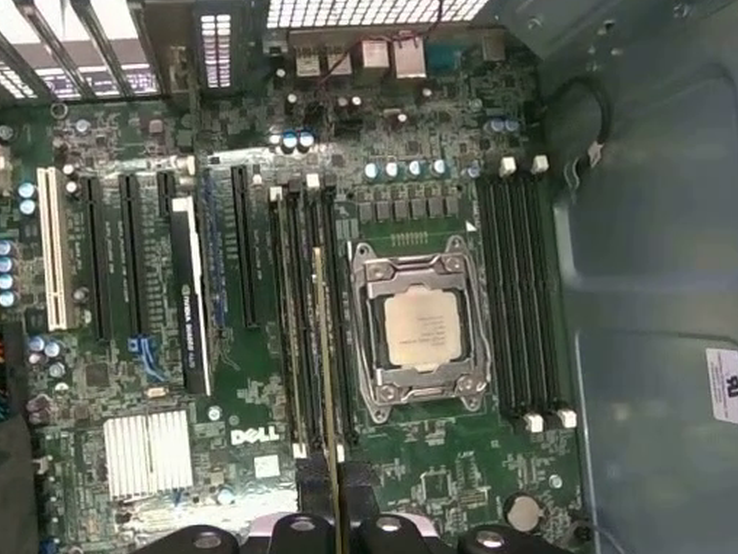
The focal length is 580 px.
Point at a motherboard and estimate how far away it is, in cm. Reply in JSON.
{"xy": [279, 275], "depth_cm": 32.5}
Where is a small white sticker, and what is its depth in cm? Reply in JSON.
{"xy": [728, 399], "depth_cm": 23.4}
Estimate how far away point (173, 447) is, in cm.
30.6
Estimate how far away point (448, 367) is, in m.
0.329
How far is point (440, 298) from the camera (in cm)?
32.9
